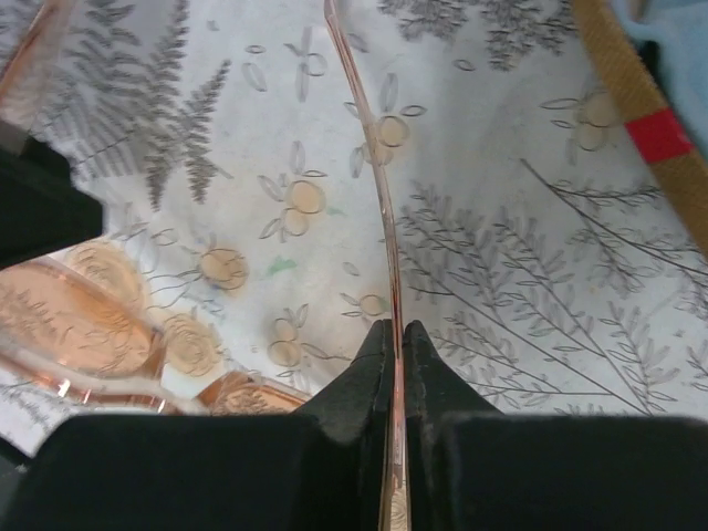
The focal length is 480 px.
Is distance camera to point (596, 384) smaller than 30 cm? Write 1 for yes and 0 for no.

1

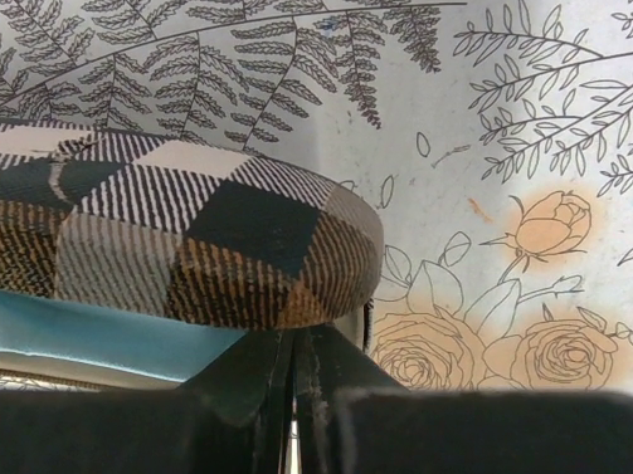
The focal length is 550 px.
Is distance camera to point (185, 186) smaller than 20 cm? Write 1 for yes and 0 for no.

1

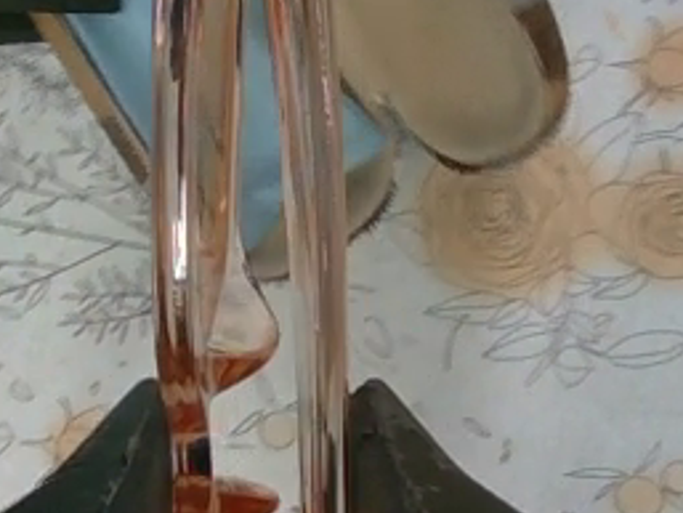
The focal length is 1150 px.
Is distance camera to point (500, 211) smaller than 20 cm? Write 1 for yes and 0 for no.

0

